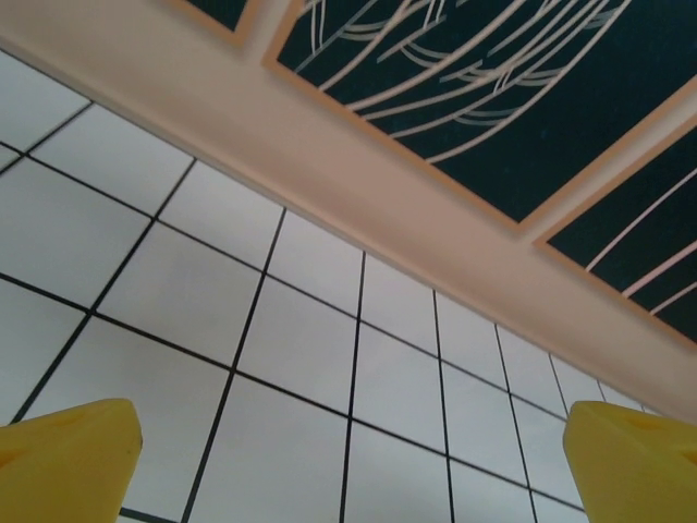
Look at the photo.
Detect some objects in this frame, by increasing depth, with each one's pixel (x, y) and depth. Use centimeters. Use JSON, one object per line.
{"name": "dark green framed panel", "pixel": [505, 102], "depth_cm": 39.6}
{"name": "dark green framed panel", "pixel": [636, 238], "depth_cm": 48.1}

